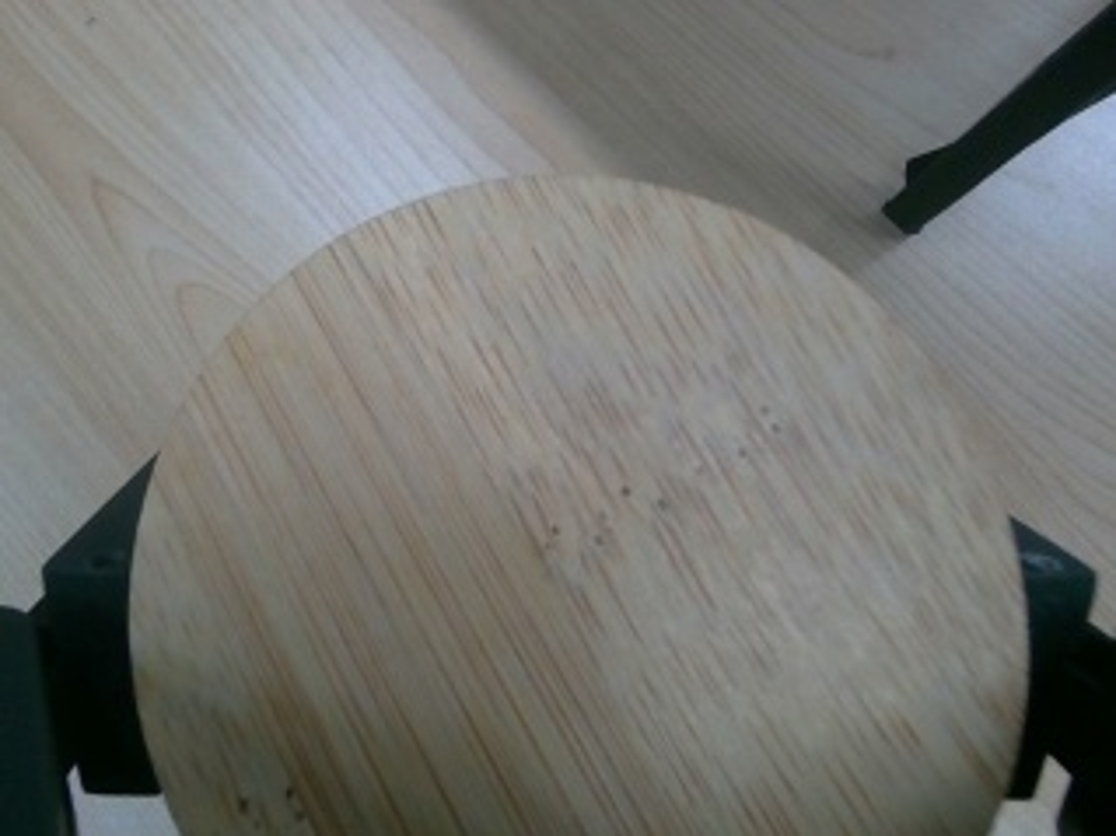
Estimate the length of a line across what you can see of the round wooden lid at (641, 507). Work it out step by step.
Physical span ≈ 7.9 cm
Edge pixels: (148, 507), (998, 507)
Apparent span = 998 − 148 = 850 px
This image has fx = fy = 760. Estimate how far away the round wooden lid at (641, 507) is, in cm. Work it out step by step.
Distance = focal length × physical span ÷ apparent span = 760 × 7.9 ÷ 850 = 7.1 cm
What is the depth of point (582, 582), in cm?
6.8
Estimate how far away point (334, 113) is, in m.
0.264
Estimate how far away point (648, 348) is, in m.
0.071
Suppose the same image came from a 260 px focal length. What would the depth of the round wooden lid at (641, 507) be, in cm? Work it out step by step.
Distance = focal length × physical span ÷ apparent span = 260 × 7.9 ÷ 850 = 2.4 cm
